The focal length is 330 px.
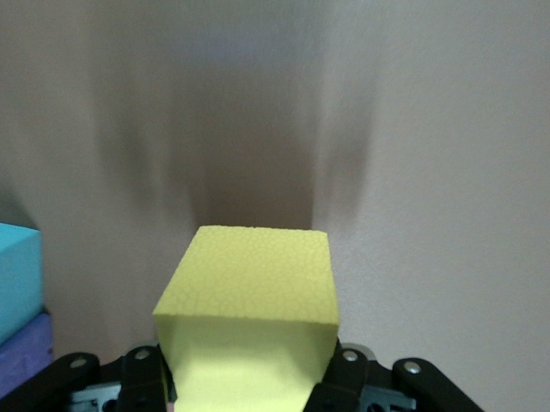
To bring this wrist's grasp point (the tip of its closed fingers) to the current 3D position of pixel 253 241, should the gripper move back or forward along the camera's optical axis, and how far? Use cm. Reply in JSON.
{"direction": "back", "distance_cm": 2.0}

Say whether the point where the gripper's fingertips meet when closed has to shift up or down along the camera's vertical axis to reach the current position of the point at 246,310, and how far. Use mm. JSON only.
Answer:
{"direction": "up", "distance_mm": 30}

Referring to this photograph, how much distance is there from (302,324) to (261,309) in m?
0.01

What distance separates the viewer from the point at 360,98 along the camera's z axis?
0.17m

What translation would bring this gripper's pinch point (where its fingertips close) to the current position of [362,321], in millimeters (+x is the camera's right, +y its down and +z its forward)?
(64, 8, 45)

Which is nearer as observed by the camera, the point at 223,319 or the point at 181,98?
the point at 223,319

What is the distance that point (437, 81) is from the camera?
0.17m

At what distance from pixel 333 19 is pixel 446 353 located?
0.687 ft

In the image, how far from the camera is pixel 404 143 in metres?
0.18

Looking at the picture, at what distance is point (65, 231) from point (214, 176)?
10.1 cm

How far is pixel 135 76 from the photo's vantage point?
17.3 cm

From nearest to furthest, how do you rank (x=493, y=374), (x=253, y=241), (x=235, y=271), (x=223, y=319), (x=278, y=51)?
(x=223, y=319)
(x=235, y=271)
(x=253, y=241)
(x=278, y=51)
(x=493, y=374)

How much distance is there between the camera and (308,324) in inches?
4.00

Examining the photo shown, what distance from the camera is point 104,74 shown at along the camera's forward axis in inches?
6.81

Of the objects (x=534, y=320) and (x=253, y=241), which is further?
(x=534, y=320)

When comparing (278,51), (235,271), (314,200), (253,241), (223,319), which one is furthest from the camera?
(314,200)

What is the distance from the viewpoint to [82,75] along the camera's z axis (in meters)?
0.17

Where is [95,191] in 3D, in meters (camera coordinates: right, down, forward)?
(-0.106, -0.010, 0.193)

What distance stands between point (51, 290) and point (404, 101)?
0.797 feet

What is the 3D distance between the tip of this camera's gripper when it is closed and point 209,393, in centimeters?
4.9

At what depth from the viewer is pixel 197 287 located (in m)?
0.12

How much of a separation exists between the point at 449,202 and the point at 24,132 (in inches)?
9.47

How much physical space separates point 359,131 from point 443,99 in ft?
0.14

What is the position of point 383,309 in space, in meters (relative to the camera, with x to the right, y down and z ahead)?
(0.066, 0.062, 0.206)

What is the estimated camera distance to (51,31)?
168 millimetres

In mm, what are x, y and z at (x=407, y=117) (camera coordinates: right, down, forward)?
(67, -48, 172)

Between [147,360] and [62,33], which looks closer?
[147,360]
